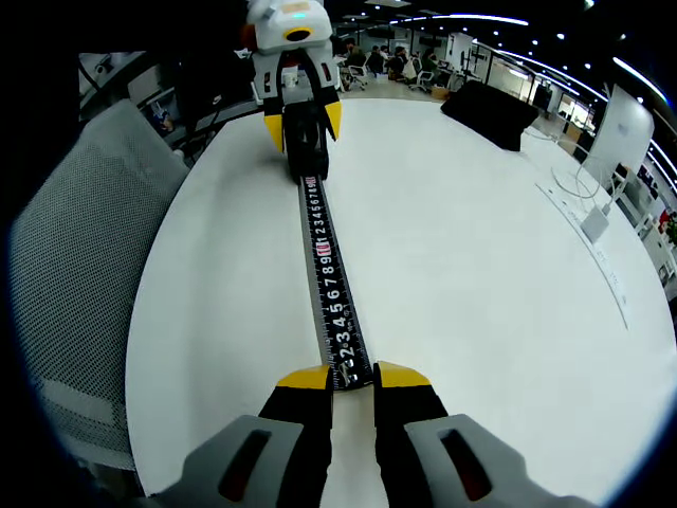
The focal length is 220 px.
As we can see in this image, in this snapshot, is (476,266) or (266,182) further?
(266,182)

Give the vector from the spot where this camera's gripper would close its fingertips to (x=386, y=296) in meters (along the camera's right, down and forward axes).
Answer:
(0.024, -0.036, 0.033)

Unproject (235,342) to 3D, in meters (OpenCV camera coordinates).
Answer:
(-0.078, 0.057, 0.136)

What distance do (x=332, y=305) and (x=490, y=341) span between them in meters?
0.119

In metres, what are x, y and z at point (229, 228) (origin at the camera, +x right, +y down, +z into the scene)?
(-0.119, -0.033, 0.203)

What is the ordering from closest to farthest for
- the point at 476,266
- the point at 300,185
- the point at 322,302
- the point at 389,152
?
the point at 322,302 → the point at 476,266 → the point at 300,185 → the point at 389,152

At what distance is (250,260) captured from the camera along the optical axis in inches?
7.00

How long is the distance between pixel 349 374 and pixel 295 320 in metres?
0.055

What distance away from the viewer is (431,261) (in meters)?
0.176

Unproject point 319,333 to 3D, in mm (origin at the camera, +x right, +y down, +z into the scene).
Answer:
(-17, 46, 136)

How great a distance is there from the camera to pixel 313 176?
228 millimetres

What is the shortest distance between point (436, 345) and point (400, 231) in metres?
0.104

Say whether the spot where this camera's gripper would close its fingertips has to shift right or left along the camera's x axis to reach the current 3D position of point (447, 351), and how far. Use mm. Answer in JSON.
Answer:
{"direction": "right", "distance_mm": 64}

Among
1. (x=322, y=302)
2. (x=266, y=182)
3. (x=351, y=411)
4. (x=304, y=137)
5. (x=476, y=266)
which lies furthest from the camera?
(x=266, y=182)

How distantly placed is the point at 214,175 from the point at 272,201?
0.141 metres

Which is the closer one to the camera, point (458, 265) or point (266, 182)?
point (458, 265)

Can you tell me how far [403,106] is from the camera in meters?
0.462

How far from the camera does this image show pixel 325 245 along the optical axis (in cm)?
17.3

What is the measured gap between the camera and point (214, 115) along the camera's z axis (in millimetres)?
756

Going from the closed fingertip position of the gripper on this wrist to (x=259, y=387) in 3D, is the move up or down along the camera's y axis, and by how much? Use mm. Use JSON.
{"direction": "down", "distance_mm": 19}

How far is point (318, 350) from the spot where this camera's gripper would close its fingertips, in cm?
2.4

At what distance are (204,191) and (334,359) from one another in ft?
0.889

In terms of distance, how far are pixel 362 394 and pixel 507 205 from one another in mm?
268

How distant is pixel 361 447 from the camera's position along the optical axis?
0.097 meters

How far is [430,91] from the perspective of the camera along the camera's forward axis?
3480mm

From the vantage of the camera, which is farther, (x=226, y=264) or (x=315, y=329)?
(x=226, y=264)

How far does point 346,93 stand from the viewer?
3.160 meters
